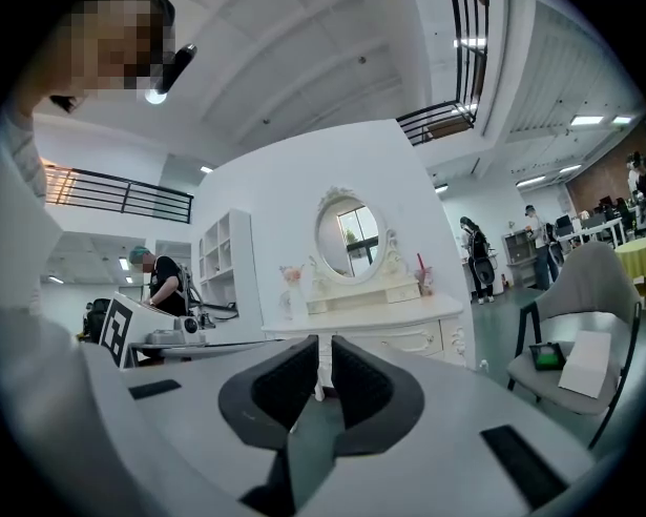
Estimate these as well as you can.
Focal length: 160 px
- camera range gap the point at (211,184) over the point at (297,197): 1.1m.
- the table near (382,325) → the point at (297,197) length: 1.2m.
- deeper of the table near (382,325) and the point at (417,147): The point at (417,147).
- depth reading for the point at (335,271): 1.1m.
